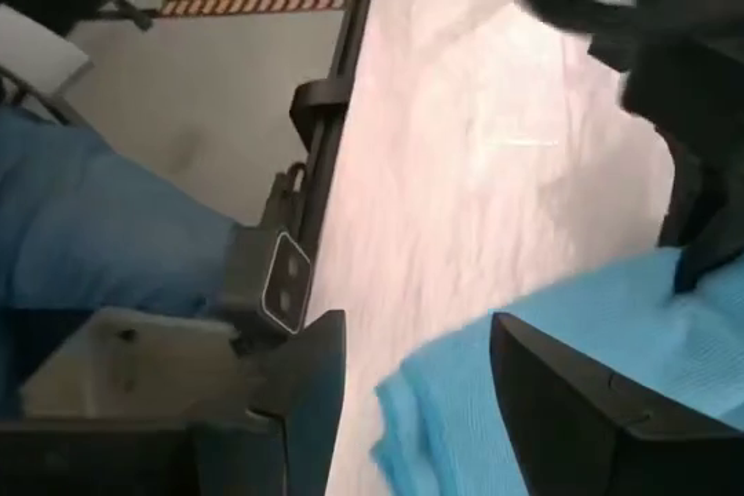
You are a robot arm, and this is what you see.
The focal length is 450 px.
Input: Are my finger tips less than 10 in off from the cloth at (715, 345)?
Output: yes
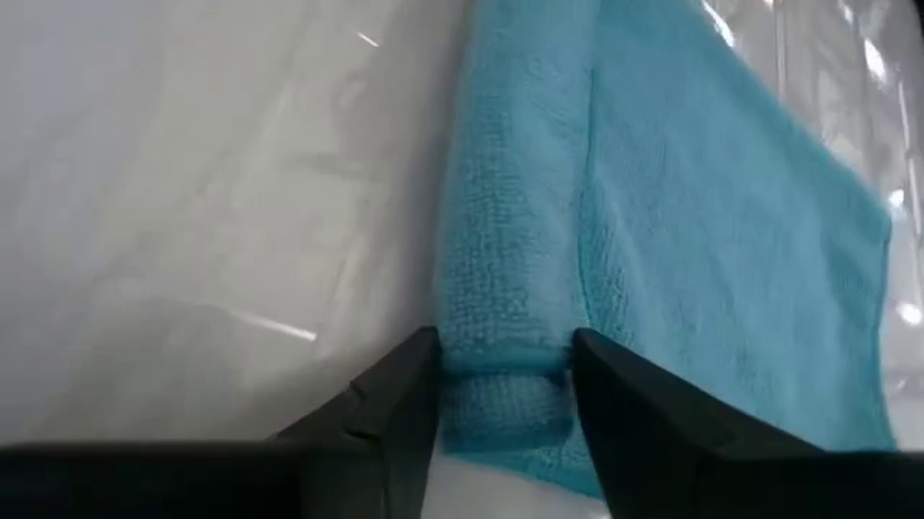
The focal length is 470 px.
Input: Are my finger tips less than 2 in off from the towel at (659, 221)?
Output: no
